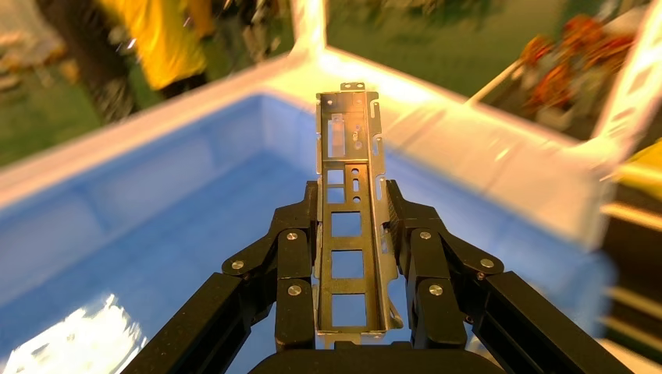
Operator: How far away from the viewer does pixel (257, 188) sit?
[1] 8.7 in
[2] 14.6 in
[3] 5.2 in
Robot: 2
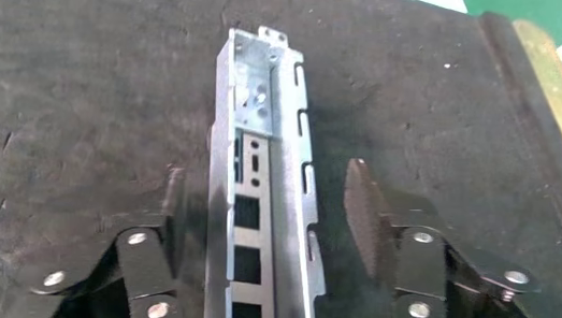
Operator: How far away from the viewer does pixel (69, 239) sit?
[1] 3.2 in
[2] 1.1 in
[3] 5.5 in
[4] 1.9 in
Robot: 3
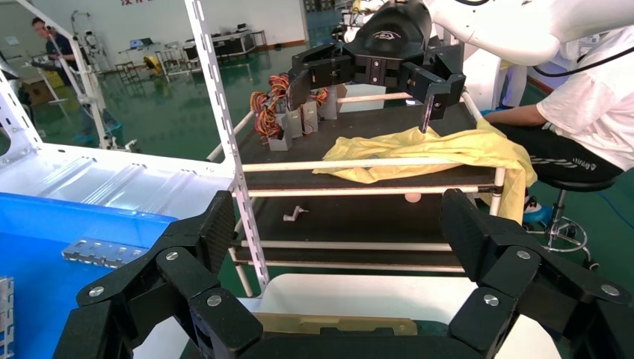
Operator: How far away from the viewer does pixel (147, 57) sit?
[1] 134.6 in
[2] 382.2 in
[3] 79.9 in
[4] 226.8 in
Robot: 4
